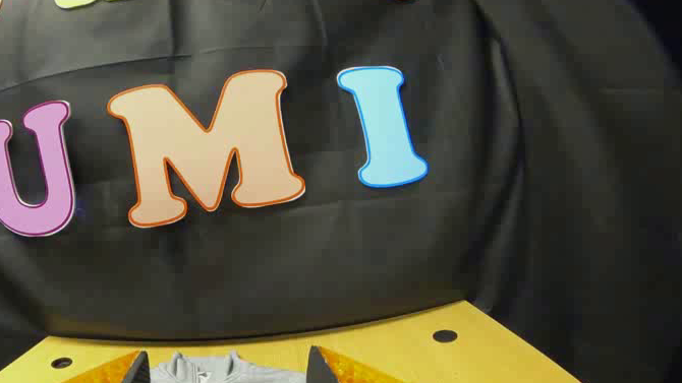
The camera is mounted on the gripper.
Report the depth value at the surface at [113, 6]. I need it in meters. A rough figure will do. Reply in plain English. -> Looks like 0.53m.
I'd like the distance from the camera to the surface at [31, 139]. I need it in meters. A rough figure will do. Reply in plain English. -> 0.45m from the camera.
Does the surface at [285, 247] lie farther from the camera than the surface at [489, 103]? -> No
